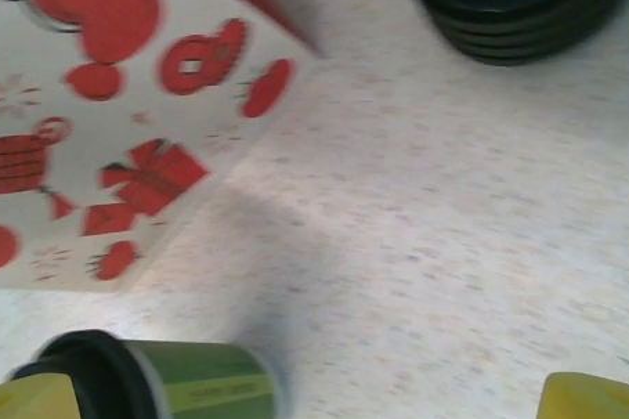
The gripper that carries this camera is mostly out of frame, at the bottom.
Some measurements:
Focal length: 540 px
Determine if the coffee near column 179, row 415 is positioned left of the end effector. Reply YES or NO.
YES

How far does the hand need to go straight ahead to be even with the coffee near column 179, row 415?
0.08 m forward.

